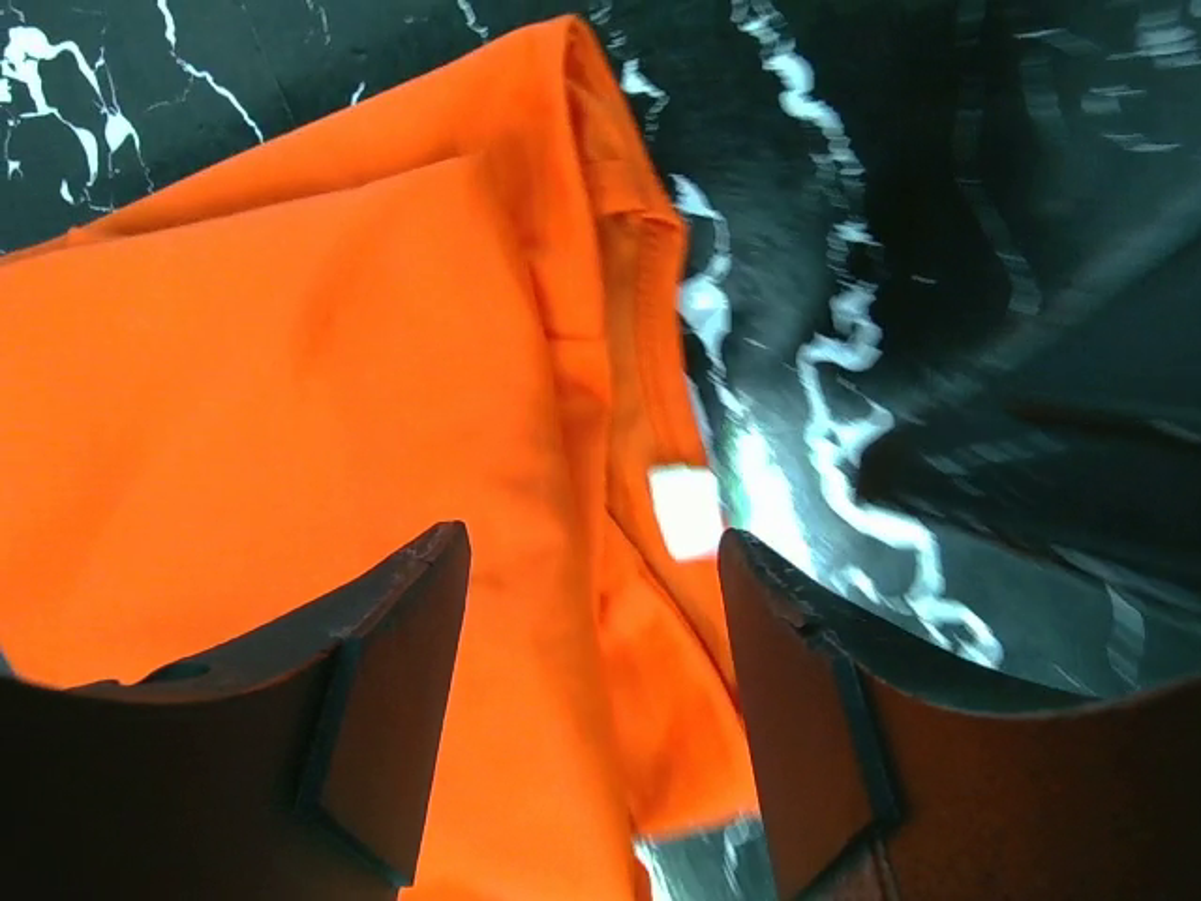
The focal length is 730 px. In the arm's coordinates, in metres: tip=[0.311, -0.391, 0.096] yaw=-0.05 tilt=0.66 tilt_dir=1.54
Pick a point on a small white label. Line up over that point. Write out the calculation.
Small white label: pixel (685, 511)
Going straight down, the gripper lands at: (598, 481)
Gap right in the picture ≈ 0.025 m
Gap up in the picture ≈ -0.009 m
Picture right, in the arm's axes = (cos(yaw), sin(yaw)) = (cos(-0.05), sin(-0.05)) = (0.999, -0.050)
Picture up, in the arm's axes = (-sin(yaw), cos(yaw)) = (0.050, 0.999)
Move = gap right × picture right + gap up × picture up = 0.025 × (0.999, -0.050) + (-0.009) × (0.050, 0.999) = (0.025, -0.010) m
New position = tip + move = (0.311, -0.391) + (0.025, -0.010) = (0.336, -0.401) m
Length of the move = √(0.025² + (-0.010)²) = 0.027 m
Lined up before the move (within 0.02 m)? 0.027 ≥ 0.02, so no
